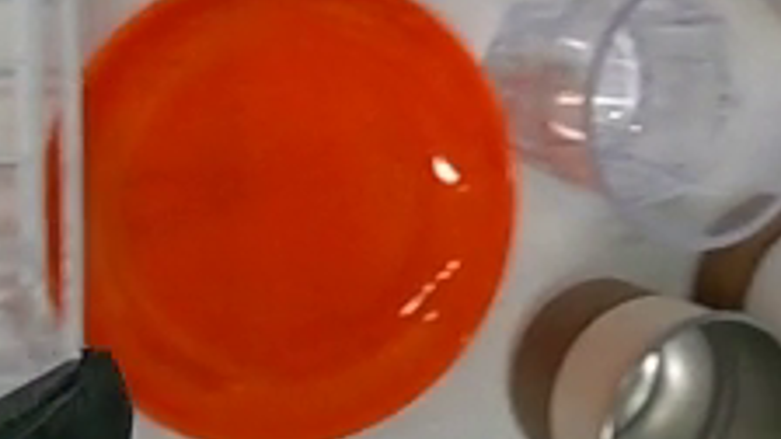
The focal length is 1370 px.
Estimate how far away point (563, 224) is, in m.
0.484
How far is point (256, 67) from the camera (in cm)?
41.7
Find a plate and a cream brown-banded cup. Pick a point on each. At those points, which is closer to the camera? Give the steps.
Plate: pixel (301, 175), depth ~ 43.1 cm
Cream brown-banded cup: pixel (664, 402), depth ~ 48.6 cm
Comparison: 43.1 < 48.6
Closer: plate
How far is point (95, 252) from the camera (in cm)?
39.8
